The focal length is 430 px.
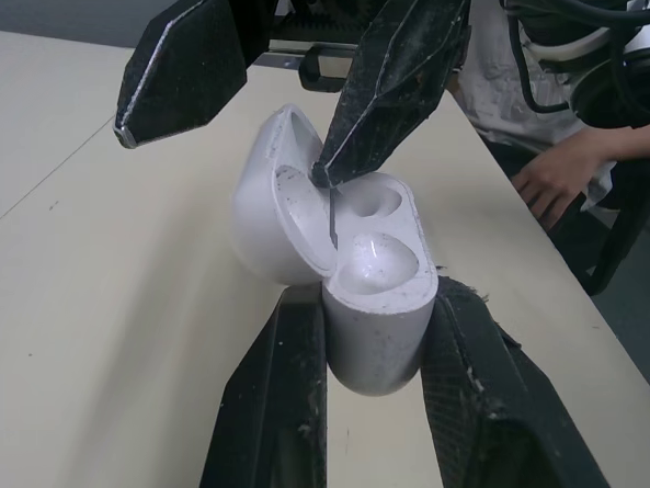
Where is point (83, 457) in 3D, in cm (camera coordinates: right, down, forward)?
(-9.1, 8.1, 16.2)

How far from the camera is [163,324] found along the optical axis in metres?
0.217

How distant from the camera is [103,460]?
0.162m

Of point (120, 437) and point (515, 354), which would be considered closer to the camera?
point (515, 354)

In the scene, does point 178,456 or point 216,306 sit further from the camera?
point 216,306

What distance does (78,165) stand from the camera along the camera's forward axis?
1.099 feet

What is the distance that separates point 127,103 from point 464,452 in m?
0.090

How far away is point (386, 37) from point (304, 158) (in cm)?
3.0

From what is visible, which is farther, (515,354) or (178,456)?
(178,456)

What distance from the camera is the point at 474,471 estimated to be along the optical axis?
0.202ft

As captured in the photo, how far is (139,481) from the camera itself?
6.18 inches

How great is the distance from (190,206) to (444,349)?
0.856 ft

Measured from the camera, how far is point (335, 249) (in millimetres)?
82

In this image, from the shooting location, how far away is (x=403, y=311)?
0.230ft

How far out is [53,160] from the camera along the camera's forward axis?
34.0cm

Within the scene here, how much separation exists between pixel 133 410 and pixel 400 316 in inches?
6.06

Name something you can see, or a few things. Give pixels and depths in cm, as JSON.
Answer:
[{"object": "lid", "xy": [263, 203], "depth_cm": 7.4}, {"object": "white earbud case", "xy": [368, 339], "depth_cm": 7.4}]

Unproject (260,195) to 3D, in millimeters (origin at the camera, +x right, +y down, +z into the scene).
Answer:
(-11, -8, 74)
